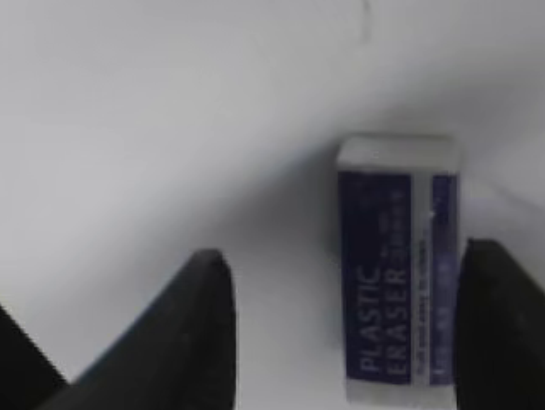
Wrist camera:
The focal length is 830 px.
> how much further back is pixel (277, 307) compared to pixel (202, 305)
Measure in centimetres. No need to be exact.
6 cm
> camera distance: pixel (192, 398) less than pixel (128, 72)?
Yes
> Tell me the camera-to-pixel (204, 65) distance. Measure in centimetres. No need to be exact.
14 cm
